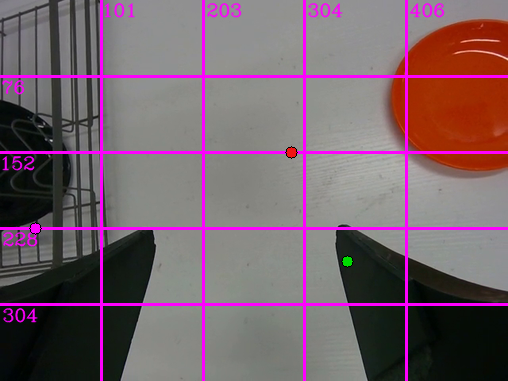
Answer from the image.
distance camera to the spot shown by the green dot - 5.1 inches.
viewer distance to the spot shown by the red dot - 13.6 inches.
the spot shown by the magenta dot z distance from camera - 16.3 inches.
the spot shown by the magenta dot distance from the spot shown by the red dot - 13.8 inches.
